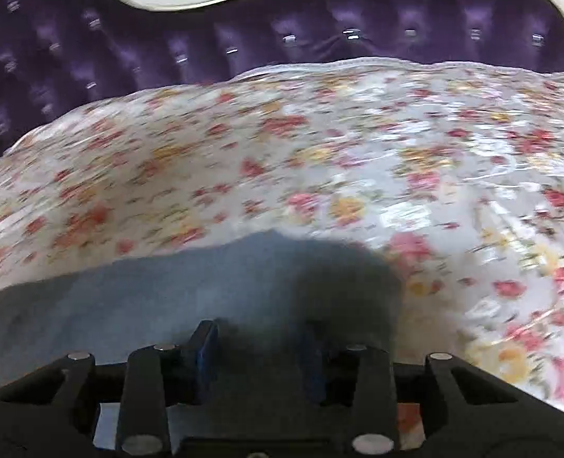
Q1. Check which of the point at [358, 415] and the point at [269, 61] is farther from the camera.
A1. The point at [269, 61]

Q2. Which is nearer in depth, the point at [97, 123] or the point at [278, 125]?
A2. The point at [278, 125]

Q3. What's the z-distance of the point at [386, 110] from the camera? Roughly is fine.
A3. 14 inches

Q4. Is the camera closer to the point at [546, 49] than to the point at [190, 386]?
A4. No

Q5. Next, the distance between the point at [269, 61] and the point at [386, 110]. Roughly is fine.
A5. 10 inches

